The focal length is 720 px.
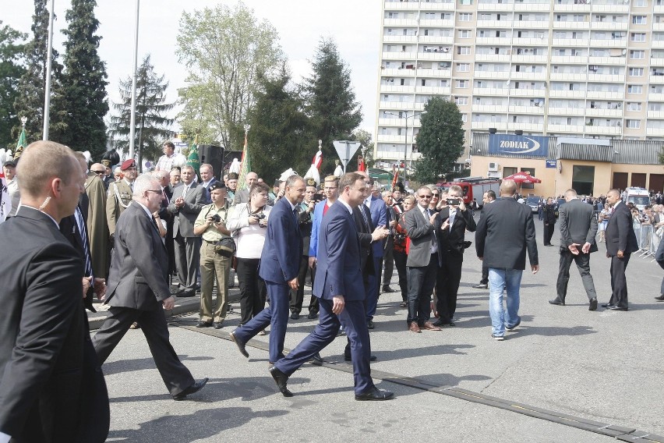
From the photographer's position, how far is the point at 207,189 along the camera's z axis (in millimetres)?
11719

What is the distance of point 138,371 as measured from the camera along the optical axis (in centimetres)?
692

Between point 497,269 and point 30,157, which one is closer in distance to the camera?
point 30,157

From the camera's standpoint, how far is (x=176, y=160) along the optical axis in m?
16.1

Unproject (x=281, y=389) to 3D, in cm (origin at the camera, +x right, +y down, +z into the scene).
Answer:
(-43, 145, 625)

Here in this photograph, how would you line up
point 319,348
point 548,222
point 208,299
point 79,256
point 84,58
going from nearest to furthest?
point 79,256 → point 319,348 → point 208,299 → point 548,222 → point 84,58

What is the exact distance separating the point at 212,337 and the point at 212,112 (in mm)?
50372

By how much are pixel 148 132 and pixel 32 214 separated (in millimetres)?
71345

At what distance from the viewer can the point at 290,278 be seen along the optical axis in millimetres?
7016

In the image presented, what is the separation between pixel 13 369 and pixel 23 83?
6202 centimetres

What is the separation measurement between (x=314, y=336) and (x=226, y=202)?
154 inches

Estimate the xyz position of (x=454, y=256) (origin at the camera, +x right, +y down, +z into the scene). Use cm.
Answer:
(175, 51, 1034)

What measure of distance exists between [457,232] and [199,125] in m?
48.8

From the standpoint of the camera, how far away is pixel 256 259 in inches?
340

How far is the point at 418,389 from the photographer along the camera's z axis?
6.65 metres

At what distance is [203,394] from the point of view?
624 centimetres

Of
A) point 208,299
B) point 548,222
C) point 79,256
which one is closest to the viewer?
point 79,256

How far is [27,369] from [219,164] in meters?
16.1

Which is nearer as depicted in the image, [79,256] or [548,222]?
[79,256]

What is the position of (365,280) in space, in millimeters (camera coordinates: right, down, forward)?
(390, 677, 8344)

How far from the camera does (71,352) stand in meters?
2.91

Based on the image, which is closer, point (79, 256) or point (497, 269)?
point (79, 256)

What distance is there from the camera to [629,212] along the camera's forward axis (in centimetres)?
1281
